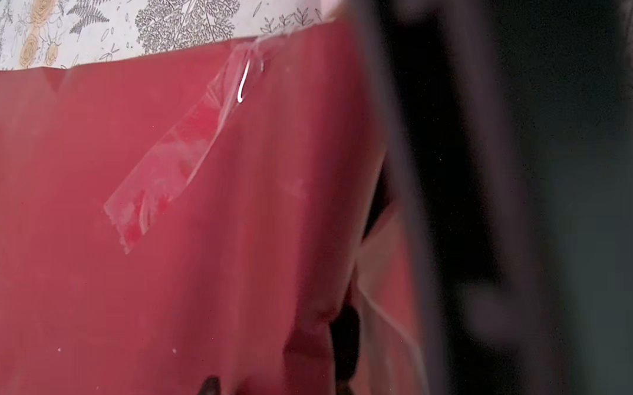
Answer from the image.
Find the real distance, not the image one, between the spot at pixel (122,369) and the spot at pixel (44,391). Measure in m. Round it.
0.04m

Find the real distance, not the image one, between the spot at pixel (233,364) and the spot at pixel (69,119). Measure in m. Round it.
0.11m

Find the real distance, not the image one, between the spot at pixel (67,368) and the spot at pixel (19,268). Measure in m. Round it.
0.05m

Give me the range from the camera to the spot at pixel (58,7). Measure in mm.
305mm

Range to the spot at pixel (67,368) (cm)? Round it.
12cm

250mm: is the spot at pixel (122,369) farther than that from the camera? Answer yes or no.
no

